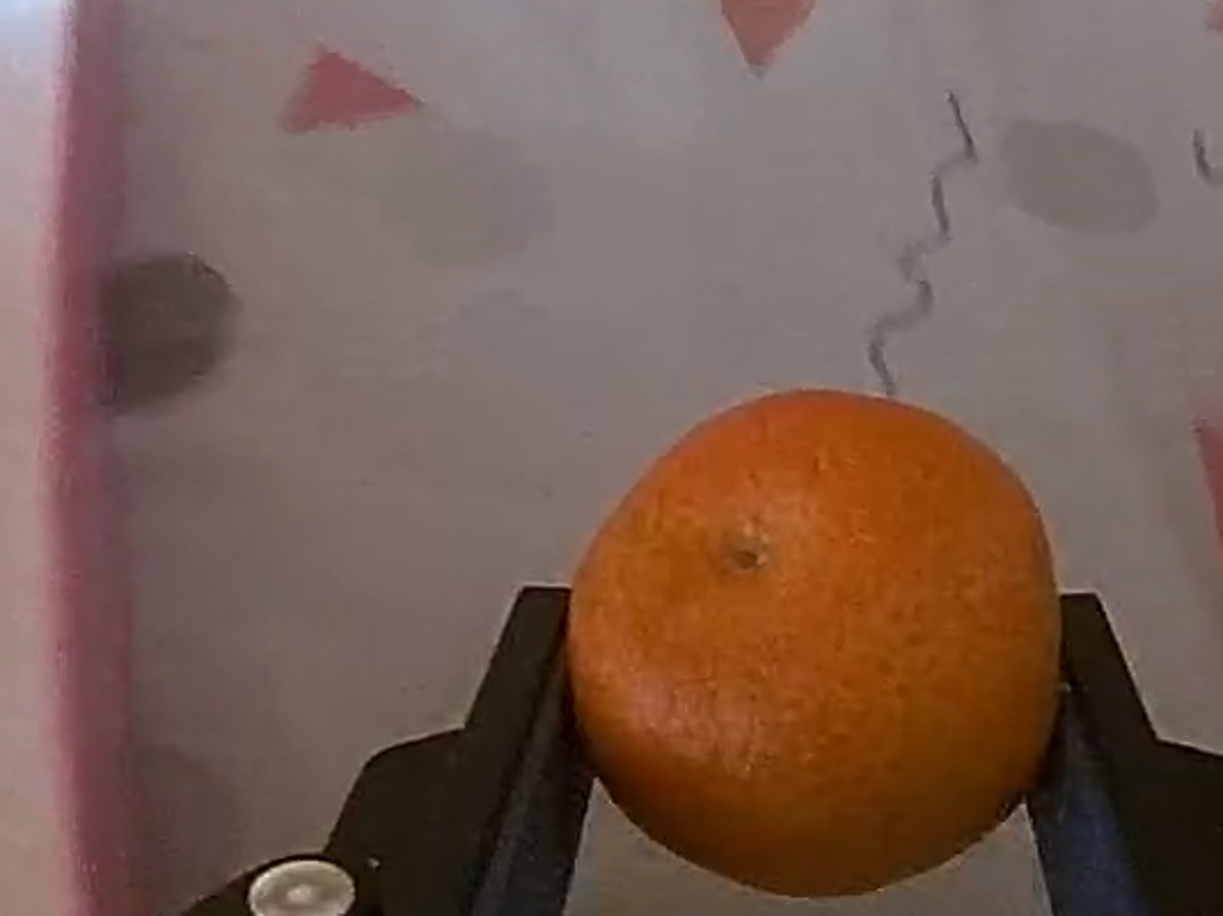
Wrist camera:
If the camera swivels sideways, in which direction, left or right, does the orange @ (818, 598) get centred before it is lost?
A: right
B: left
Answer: A: right
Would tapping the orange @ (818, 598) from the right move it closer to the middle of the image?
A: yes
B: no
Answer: A: yes
